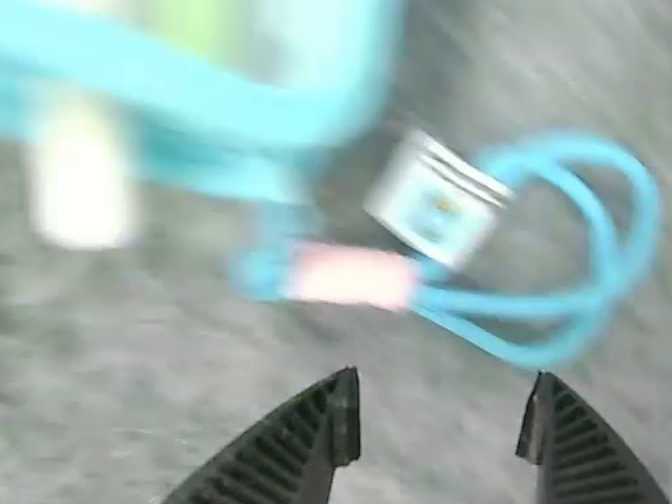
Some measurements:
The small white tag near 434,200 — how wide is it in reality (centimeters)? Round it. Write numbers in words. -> four centimetres
